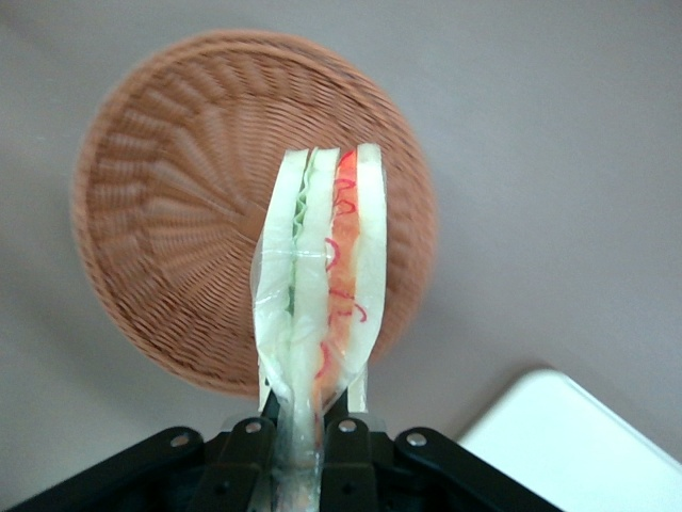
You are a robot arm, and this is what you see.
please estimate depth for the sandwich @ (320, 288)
Depth: 14.1 cm.
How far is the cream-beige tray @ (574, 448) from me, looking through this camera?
Close to 40.2 cm.
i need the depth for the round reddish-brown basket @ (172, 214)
About 37.2 cm from the camera.
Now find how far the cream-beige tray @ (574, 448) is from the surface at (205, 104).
That's roughly 46.9 cm.
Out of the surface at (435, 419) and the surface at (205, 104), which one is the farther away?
The surface at (435, 419).
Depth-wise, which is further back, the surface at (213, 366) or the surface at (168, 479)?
The surface at (213, 366) is farther.
